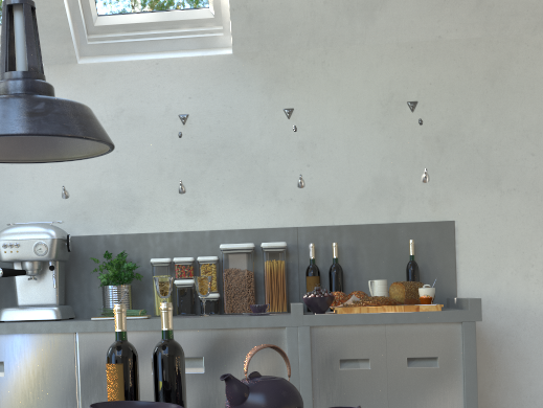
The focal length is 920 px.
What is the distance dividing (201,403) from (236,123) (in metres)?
1.47

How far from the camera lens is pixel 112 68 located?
15.6 feet

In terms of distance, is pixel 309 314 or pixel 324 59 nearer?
pixel 309 314

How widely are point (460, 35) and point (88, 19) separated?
6.06ft

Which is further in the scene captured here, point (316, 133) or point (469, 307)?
point (316, 133)

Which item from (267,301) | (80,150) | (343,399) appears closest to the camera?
(80,150)

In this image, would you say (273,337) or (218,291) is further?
(218,291)

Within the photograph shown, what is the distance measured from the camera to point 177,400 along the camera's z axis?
8.01 ft

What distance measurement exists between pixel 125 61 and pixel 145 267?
1056 millimetres

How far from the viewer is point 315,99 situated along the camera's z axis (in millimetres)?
4733

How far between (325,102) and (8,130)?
2.89 meters

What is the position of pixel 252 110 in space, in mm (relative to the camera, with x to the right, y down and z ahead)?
(-91, -465, 4734)

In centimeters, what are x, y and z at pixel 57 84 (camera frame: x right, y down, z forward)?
(-110, -62, 476)

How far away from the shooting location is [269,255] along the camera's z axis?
4.53m

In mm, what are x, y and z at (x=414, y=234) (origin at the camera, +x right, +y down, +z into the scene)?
(707, 160, 4655)

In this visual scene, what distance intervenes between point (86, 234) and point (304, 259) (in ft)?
3.70

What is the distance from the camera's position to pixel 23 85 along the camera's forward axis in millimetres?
2133

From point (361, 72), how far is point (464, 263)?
1066mm

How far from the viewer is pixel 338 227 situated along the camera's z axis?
15.3ft

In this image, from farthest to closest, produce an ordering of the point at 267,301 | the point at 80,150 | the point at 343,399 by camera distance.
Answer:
the point at 267,301, the point at 343,399, the point at 80,150

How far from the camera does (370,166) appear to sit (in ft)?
15.4

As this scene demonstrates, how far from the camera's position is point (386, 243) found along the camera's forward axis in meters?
4.65

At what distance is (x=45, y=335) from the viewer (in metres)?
4.10
